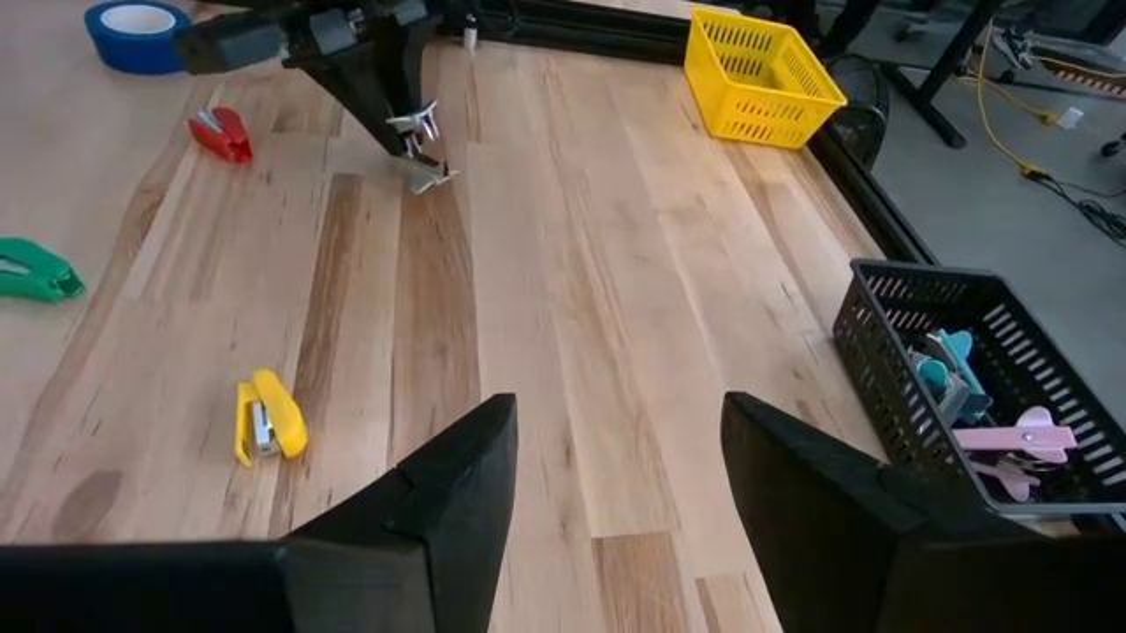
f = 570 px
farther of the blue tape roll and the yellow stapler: The blue tape roll.
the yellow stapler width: 27 mm.
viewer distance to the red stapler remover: 352 mm.
